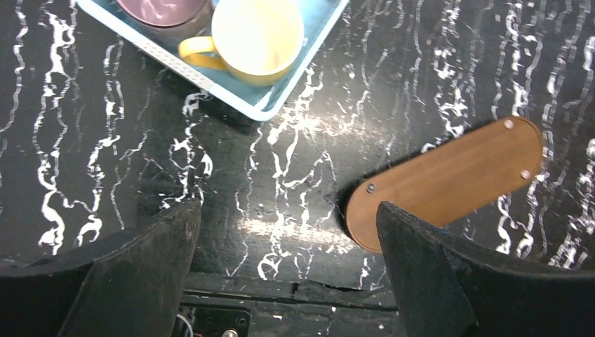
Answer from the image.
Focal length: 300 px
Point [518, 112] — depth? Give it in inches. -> 17.5 in.
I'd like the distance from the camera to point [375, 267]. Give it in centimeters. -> 42.0 cm.
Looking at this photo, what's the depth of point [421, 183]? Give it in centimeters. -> 39.4 cm.
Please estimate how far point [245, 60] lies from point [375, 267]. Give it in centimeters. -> 31.7 cm.
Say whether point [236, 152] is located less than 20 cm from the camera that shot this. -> No.
